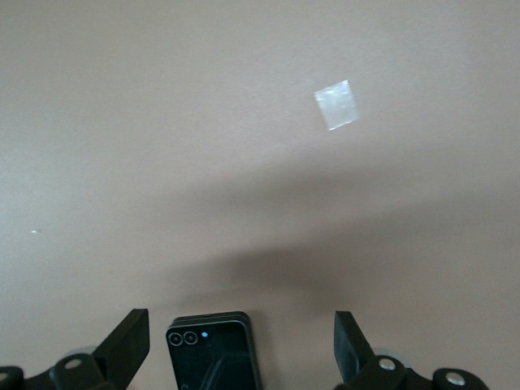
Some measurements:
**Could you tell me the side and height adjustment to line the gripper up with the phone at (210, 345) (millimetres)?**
left 34 and down 70

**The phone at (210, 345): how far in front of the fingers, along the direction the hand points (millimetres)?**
94

